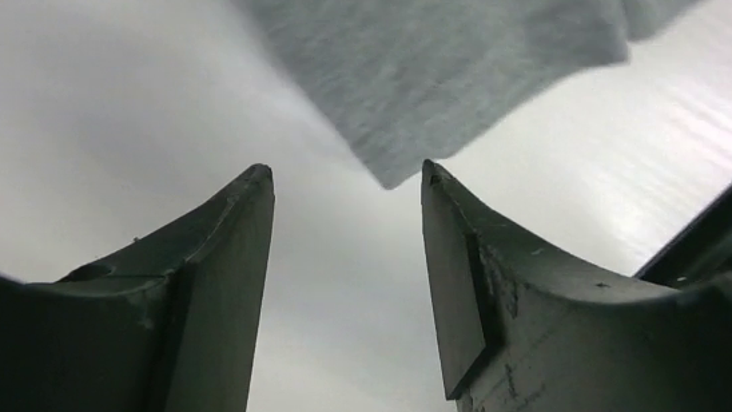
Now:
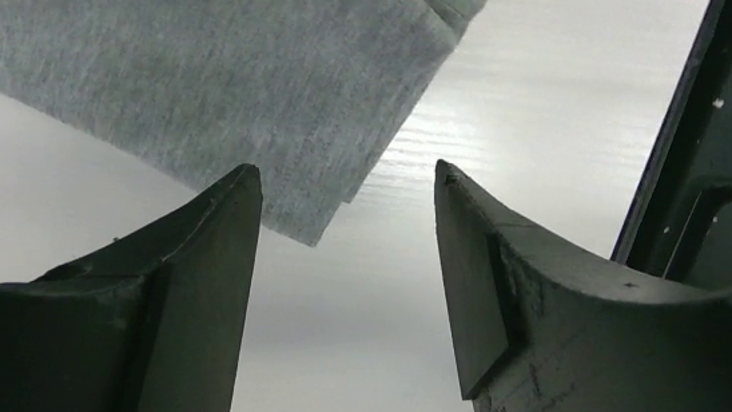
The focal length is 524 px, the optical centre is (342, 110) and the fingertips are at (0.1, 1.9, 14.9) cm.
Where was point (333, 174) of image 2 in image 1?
[444, 129]
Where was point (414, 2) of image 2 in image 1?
[612, 2]
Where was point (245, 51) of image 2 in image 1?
out of view
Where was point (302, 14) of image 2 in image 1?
out of view
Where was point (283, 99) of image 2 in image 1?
[428, 38]
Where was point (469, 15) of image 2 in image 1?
[638, 37]
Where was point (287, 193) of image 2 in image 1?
[393, 129]
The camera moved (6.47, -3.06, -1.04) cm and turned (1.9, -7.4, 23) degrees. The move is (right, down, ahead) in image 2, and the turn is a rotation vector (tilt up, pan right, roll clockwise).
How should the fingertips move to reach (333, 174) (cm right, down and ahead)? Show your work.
Same point in image 1: (444, 129)
Lens distortion: small
With the camera's turn undone = (444, 129) rotated by (-1.9, 7.4, -23) degrees = (518, 90)
Disparity in x = 518 - 333 = 185 px
Pixels from centre = 518 - 342 = 176 px
Depth = (focal length * move right - pixels from centre * move ahead) / disparity = (524 * 6.47 - 176 * (-1.04)) / 185 = (3390.28 - (-183.04)) / 185 = 3573.32 / 185 = 19.3 cm
Right of the camera = (x - centre x) * depth / focal length = (333 - 342) * 19.3 / 524 = -0.3 cm
Down from the camera = (y - centre y) * depth / focal length = (174 - 110) * 19.3 / 524 = 2.4 cm
Offset = (right, down, depth) - fingertips = (-0.3, 2.4, 19.3) - (0.1, 1.9, 14.9) = (-0.4, 0.5, 4.4) cm
Would closing now pinch that exact spot? no
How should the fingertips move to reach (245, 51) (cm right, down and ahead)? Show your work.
Same point in image 1: out of view, so can't triangulate
Depth ≈ 18.2 cm
Right of the camera = (x - centre x) * depth / focal length = (245 - 342) * 18.2 / 524 = -3.4 cm
Down from the camera = (y - centre y) * depth / focal length = (51 - 110) * 18.2 / 524 = -2.0 cm
Offset = (right, down, depth) - fingertips = (-3.4, -2.0, 18.2) - (0.1, 1.9, 14.9) = (-3.5, -3.9, 3.3) cm
Would closing now pinch that exact spot? no
